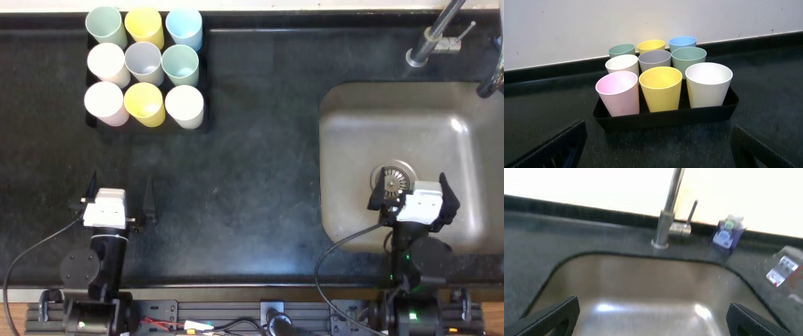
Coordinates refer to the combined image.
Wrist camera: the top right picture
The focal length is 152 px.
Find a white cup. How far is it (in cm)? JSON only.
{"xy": [708, 85], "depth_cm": 23.3}
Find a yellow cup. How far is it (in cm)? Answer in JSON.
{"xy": [660, 88], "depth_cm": 23.5}
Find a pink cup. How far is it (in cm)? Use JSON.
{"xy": [618, 93], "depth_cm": 24.1}
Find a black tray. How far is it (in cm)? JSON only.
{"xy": [667, 116], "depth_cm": 26.4}
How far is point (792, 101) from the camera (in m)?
0.293
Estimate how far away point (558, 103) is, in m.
0.386
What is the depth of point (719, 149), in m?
0.231
